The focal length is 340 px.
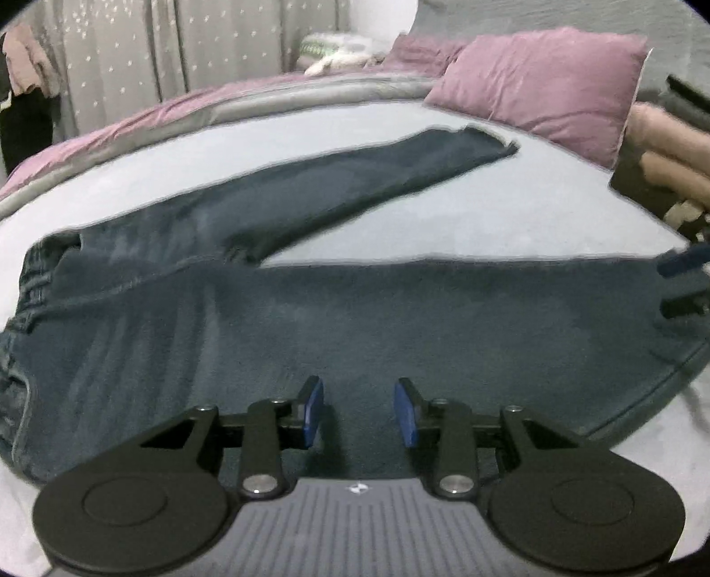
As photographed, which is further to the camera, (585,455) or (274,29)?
(274,29)

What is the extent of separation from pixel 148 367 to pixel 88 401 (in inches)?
2.10

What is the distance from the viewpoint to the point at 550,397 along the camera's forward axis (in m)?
0.166

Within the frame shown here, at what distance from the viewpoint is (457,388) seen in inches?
7.02

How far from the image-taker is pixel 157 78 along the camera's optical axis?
5.308ft

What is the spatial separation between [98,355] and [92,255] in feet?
0.495

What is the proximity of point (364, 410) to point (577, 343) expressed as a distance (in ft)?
0.514

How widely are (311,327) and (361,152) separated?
14.74 inches

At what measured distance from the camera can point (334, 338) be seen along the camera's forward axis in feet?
0.678

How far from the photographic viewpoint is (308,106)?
2.961 feet

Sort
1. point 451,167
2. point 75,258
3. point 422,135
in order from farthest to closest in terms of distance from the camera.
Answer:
point 422,135 → point 451,167 → point 75,258

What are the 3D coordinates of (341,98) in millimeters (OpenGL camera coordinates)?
(-43, 594, -925)

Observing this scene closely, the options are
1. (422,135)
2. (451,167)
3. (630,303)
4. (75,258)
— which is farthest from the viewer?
(422,135)

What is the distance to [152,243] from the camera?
315 mm

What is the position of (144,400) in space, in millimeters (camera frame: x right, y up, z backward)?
(-130, -67, -166)

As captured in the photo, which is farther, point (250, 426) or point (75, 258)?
point (75, 258)

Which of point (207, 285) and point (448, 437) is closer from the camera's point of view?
point (448, 437)

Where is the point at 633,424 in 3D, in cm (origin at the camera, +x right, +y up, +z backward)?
(17.9, -8.4, -14.4)

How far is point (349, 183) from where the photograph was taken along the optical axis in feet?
1.323

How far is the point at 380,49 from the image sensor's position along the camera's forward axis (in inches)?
61.95

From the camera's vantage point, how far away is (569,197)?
407 millimetres

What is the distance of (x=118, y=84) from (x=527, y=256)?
8.166 feet

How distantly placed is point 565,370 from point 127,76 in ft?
8.382
